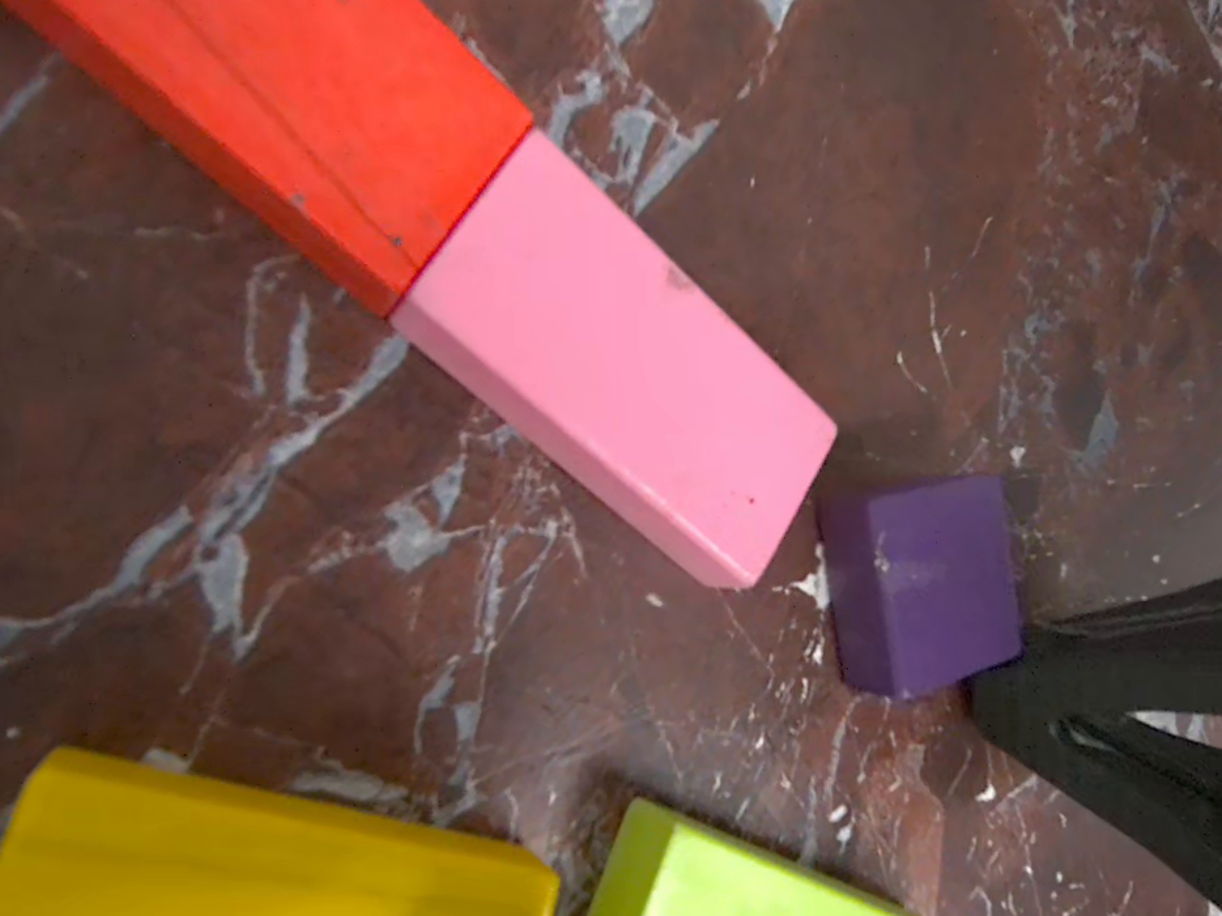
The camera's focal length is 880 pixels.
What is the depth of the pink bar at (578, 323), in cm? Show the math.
Real size: about 6.0 cm
Endpoints: (458, 223), (799, 507)
Size in the image = sqrt((799 - 458)^2 + (507 - 223)^2) = 444 px
Distance from the camera = focal length * real size / size in the image = 880 * 6.0 / 444 = 11.9 cm
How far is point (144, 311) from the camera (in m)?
0.106
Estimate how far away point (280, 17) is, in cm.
10.0
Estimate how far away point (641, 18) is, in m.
0.139
